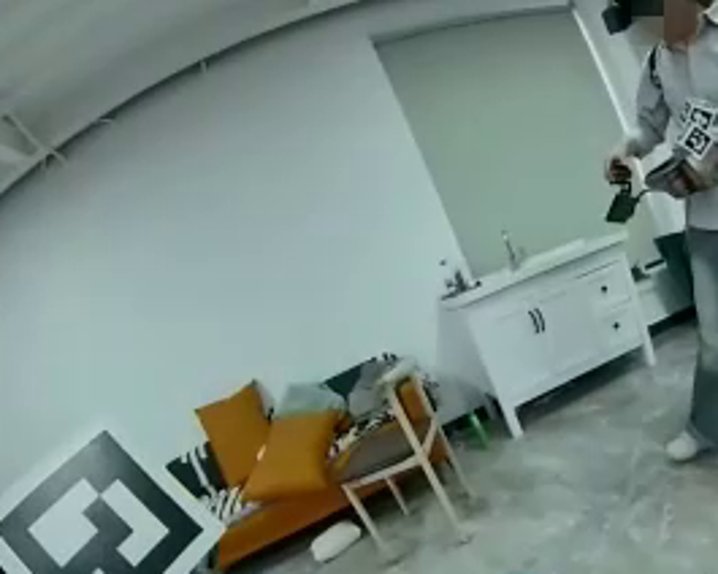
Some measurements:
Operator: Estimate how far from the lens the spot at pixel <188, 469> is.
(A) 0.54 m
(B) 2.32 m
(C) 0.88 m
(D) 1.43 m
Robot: (B) 2.32 m
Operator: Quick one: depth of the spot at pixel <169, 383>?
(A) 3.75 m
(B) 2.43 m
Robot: (B) 2.43 m
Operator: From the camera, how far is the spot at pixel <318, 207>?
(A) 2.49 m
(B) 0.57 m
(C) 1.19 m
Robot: (A) 2.49 m
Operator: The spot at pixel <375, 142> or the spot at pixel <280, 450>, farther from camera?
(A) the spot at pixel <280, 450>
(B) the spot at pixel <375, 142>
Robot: (B) the spot at pixel <375, 142>
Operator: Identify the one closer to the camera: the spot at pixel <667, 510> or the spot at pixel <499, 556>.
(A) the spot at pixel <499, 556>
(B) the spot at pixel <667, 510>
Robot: (B) the spot at pixel <667, 510>
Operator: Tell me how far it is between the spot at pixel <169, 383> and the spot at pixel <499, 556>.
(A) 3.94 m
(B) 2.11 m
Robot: (B) 2.11 m
